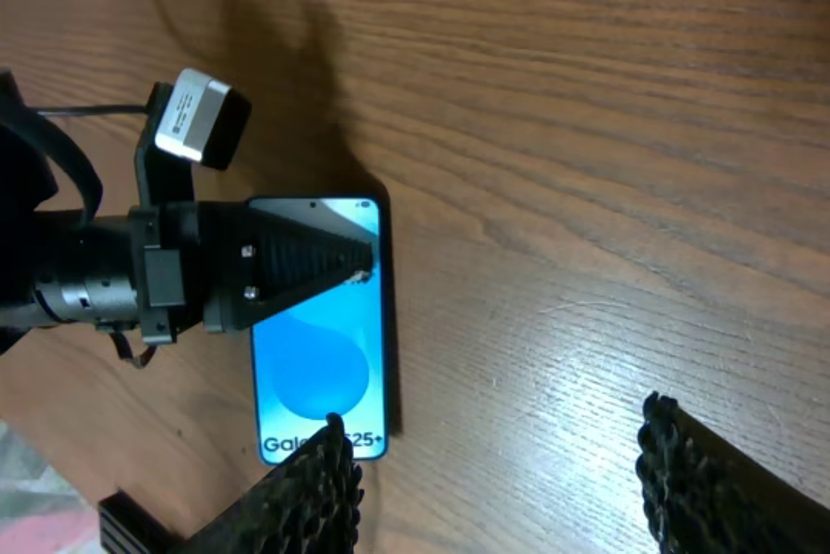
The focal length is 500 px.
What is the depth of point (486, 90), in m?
0.244
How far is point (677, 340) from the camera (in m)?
0.217
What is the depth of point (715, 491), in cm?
6.4
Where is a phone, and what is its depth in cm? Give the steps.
Position in the image: (323, 345)
Opposite edges: (250, 332), (393, 327)
Size in the image = √((393 − 250)² + (332 − 327)²) = 143 px
Physical size ≈ 8.1 cm
Distance from the camera = focal length × physical size / size in the image = 500 × 8.1 / 143 = 28.3 cm
